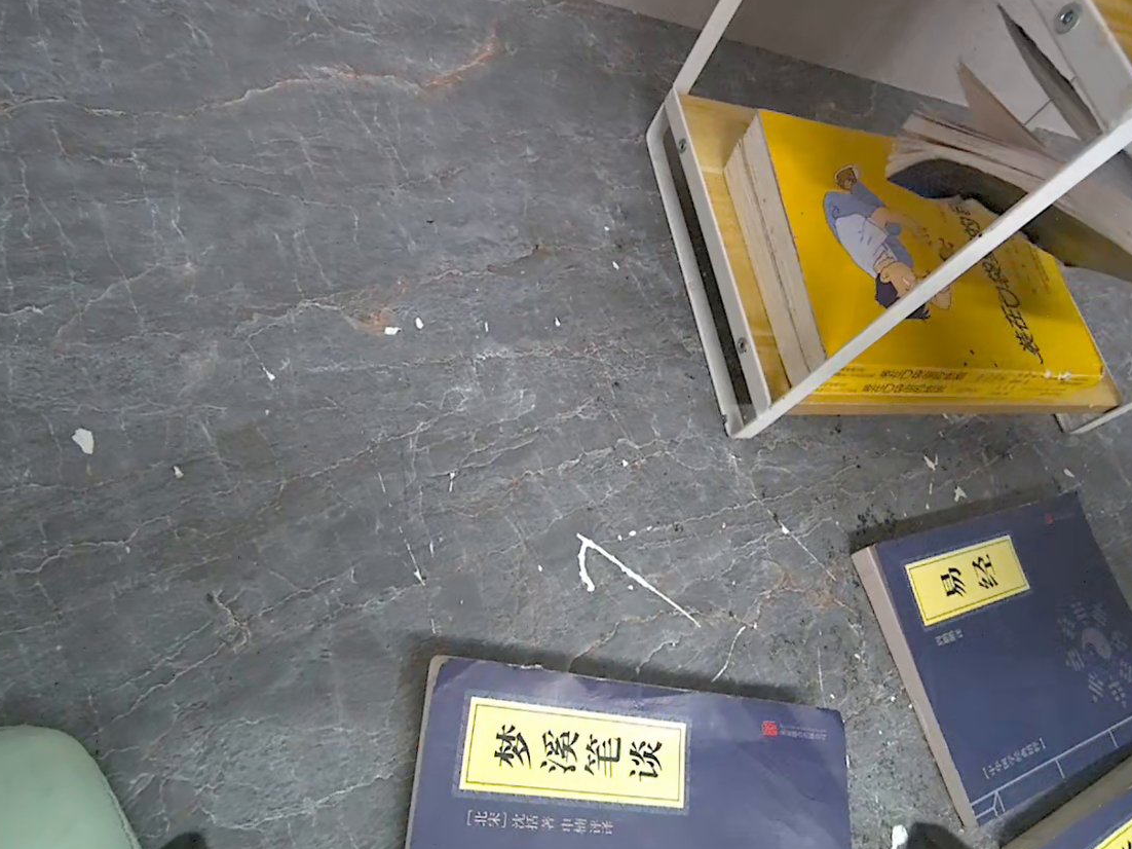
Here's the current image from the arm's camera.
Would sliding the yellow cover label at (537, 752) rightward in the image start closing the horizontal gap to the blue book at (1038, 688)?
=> yes
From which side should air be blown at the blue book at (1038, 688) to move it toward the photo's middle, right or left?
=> right
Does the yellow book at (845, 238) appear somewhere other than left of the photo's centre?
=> yes
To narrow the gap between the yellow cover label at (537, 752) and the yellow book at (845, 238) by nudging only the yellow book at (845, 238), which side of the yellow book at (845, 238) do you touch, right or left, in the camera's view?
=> right
